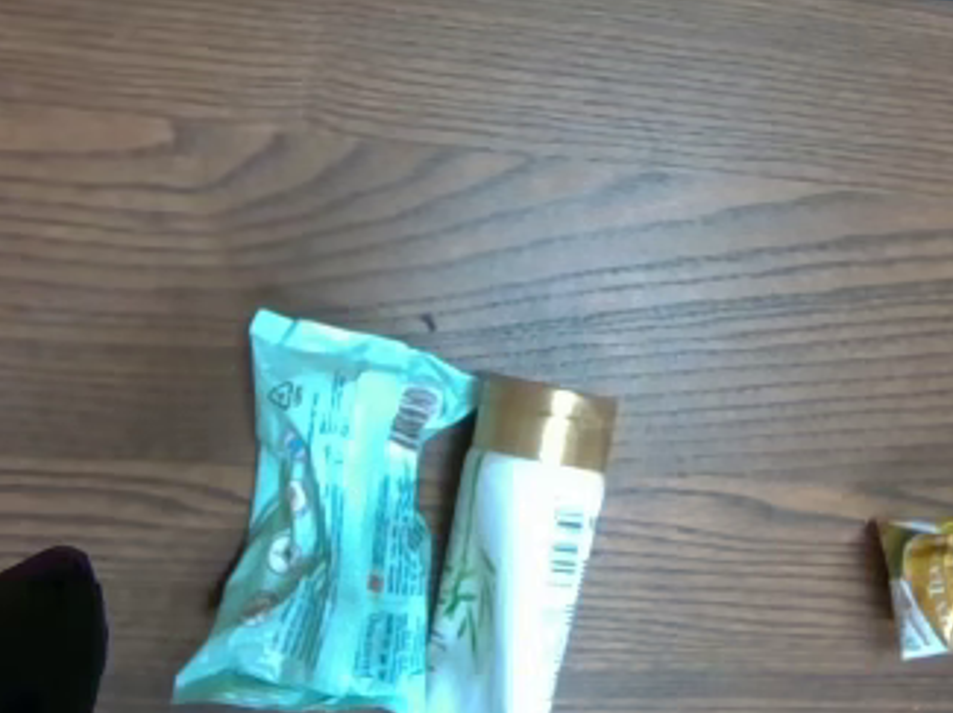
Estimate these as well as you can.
### In the end effector's frame, where vertically is the teal packet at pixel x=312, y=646 compared with the gripper's line of pointing? Tell me briefly.
About 17.1 centimeters down.

